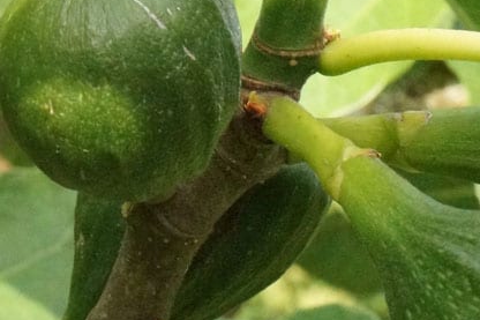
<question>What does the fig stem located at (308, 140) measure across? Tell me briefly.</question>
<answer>The fig stem located at (308, 140) is approximately 0.6 cm in width.</answer>
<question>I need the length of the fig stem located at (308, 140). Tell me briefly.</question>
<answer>End to end, the fig stem located at (308, 140) spans about 1.4 cm.</answer>
